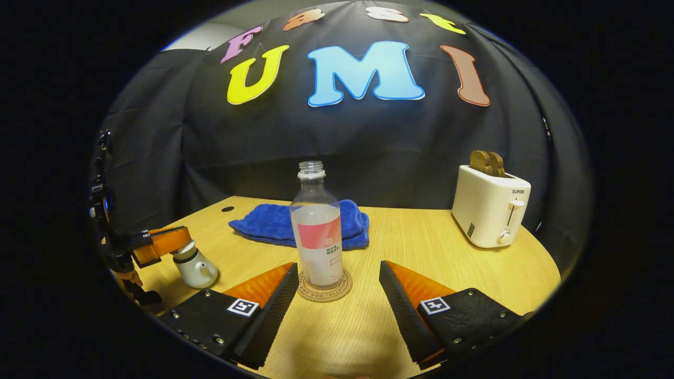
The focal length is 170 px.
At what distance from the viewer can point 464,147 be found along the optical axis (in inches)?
14.71

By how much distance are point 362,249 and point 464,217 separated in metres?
0.245

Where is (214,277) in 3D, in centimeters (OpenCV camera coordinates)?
(-21.0, 15.9, 19.4)

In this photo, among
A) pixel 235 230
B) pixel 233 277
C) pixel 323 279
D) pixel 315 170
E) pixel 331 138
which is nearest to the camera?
pixel 315 170

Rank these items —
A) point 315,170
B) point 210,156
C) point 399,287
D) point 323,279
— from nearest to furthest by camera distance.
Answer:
point 399,287
point 315,170
point 323,279
point 210,156

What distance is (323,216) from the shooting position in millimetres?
167

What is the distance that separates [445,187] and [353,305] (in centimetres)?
43.3

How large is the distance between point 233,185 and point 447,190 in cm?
85.7

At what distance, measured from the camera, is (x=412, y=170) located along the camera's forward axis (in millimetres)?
449

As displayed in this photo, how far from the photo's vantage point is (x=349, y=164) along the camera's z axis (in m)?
0.503

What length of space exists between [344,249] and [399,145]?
345 millimetres

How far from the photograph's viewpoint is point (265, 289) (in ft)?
0.288

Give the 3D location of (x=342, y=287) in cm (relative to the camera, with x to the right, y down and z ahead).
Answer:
(0.6, 14.9, 20.4)

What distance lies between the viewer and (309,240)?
0.559ft

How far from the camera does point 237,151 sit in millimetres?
619

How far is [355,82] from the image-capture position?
40.8 cm

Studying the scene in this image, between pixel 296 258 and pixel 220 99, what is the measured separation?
33.27 inches

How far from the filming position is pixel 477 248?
0.759ft

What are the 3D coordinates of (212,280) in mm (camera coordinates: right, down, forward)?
(-211, 165, 188)

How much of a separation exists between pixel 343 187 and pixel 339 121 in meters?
0.234

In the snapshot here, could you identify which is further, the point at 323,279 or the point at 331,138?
the point at 331,138

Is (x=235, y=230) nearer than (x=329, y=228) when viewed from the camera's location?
No

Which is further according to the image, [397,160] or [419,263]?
[397,160]
